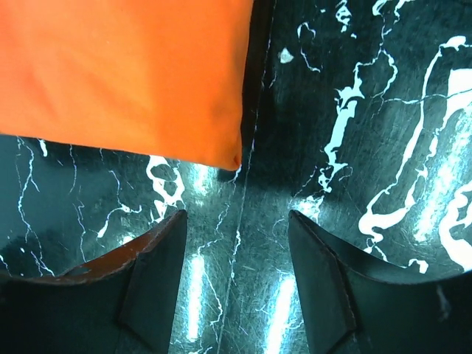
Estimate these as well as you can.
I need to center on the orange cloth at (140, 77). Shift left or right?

Confirmed: left.

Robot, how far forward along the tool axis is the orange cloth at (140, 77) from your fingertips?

Something like 1.4 in.

